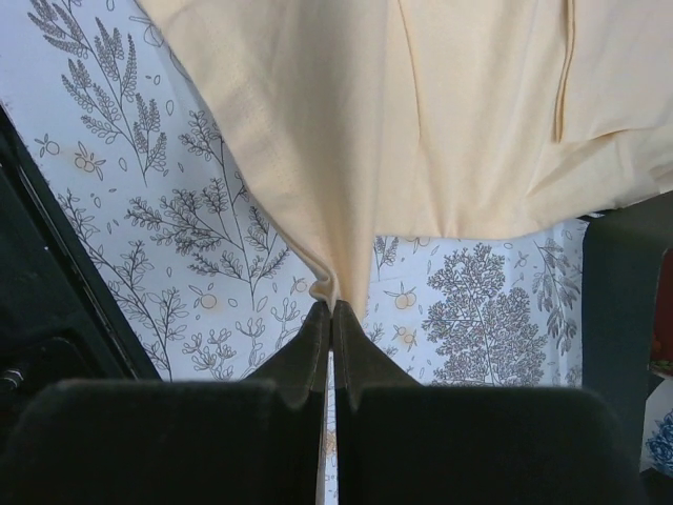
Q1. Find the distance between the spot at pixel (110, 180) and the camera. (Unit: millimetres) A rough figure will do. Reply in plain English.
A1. The camera sees the spot at pixel (110, 180) at a depth of 206 mm.

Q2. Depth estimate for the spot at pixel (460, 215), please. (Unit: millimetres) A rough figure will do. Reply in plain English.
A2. Along the camera's viewing axis, the spot at pixel (460, 215) is 258 mm out.

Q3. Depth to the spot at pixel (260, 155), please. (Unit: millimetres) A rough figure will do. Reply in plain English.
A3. From the lens, the spot at pixel (260, 155) is about 204 mm away.

